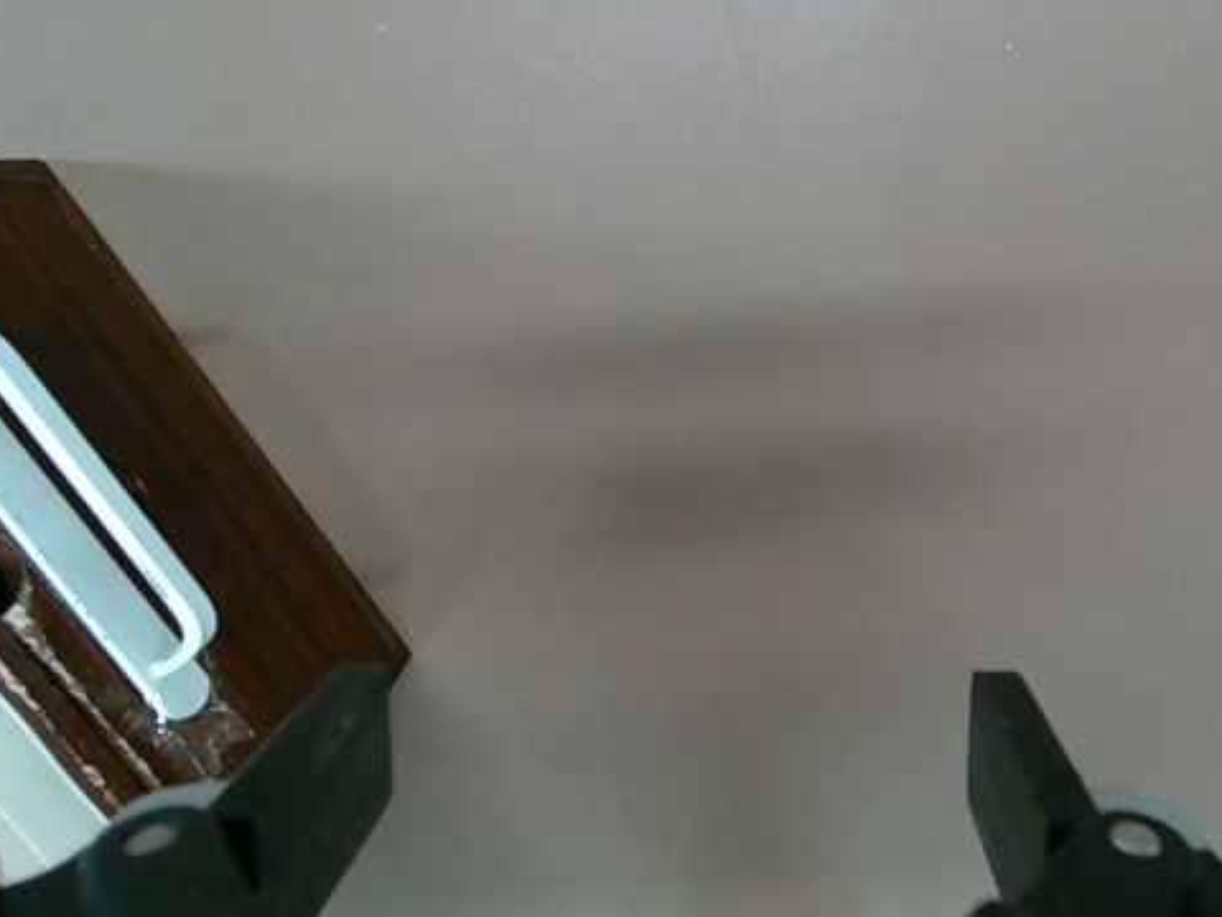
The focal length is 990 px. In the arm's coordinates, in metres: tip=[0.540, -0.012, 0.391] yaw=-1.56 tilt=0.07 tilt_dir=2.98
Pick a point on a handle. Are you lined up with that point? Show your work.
Handle: at (57, 490)
Going straight down, the gripper lands at: (728, 243)
Error right in the image ~ -0.280 m
Error up in the image ~ -0.076 m
Image right, in the arm's axes = (cos(yaw), sin(yaw)) = (cos(-1.56), sin(-1.56)) = (0.011, -1.000)
Image up, in the arm's axes = (-sin(yaw), cos(yaw)) = (1.000, 0.011)
Move = error right * image right + error up * image up = -0.280 * (0.011, -1.000) + (-0.076) * (1.000, 0.011) = (-0.079, 0.279) m
New position = tip + move = (0.540, -0.012) + (-0.079, 0.279) = (0.461, 0.267) m
Distance to move = sqrt((-0.079)**2 + 0.279**2) = 0.290 m
Lined up (within 0.02 m)? 0.290 >= 0.02, so no
